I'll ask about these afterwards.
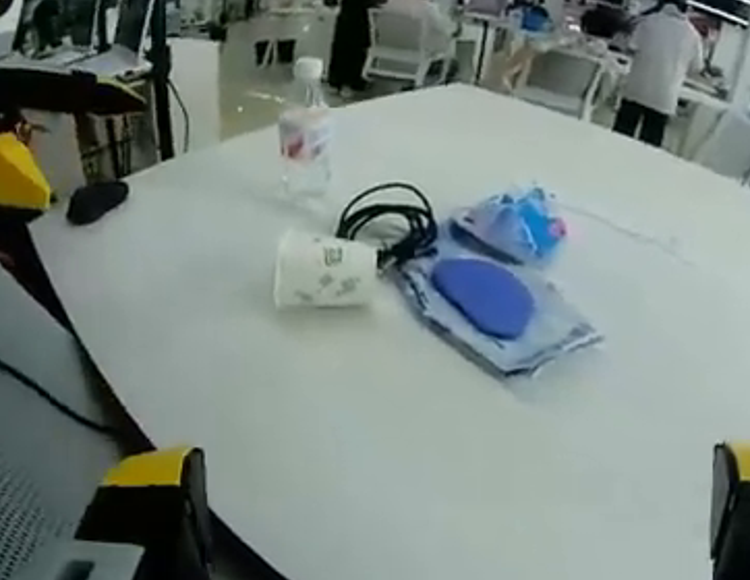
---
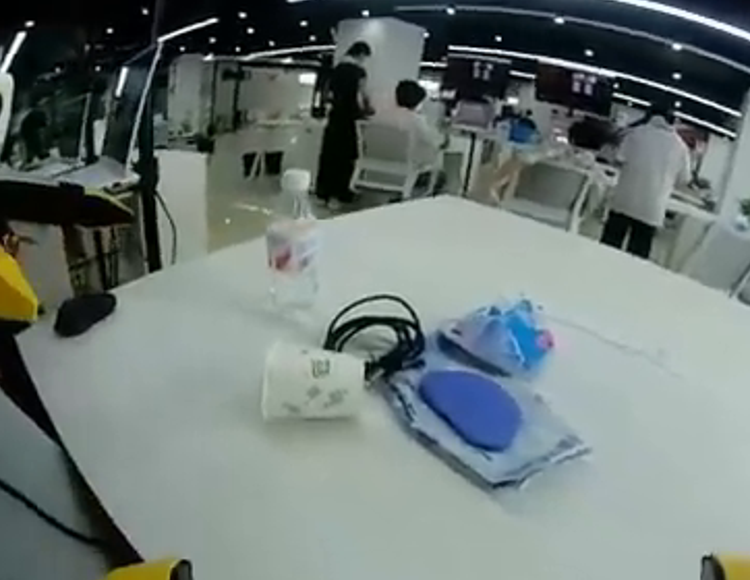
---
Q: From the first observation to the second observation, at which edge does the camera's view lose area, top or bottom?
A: Bottom
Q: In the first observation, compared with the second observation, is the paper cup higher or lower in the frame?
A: Higher
